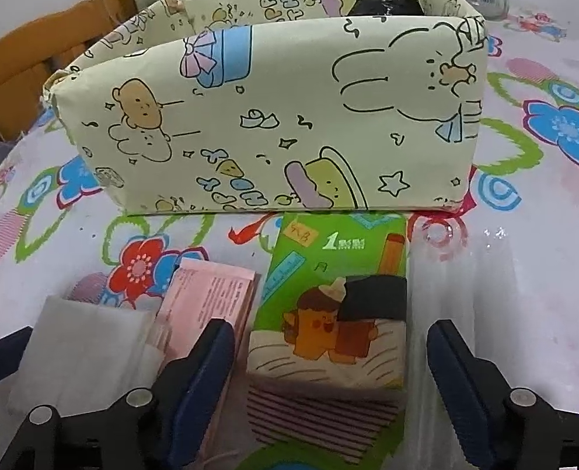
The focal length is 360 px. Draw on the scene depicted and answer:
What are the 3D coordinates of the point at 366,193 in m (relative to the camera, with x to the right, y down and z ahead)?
(0.034, -0.018, 0.158)

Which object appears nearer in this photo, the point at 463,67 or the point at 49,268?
the point at 463,67

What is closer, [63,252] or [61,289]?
[61,289]

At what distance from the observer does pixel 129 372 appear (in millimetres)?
111

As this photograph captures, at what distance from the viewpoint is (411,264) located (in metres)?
0.151

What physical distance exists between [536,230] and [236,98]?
0.151 metres

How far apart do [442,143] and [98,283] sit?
0.186 meters

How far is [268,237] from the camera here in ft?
0.580

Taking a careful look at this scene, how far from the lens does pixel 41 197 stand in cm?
25.5

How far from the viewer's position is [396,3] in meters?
0.158

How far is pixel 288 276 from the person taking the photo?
13.1 centimetres

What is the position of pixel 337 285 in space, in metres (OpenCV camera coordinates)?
(0.017, 0.018, 0.124)

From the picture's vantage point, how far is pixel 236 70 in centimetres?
11.6

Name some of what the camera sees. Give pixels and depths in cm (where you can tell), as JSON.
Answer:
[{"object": "clear plastic packet", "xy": [441, 301]}, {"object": "pale yellow fabric box", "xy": [274, 125], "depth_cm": 13.6}, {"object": "green tissue pack", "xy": [338, 294], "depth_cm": 12.2}]

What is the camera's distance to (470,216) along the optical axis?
160 millimetres

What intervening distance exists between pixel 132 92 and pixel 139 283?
0.314 feet

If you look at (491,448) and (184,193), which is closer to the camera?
(491,448)

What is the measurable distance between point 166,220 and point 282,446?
13.8 cm
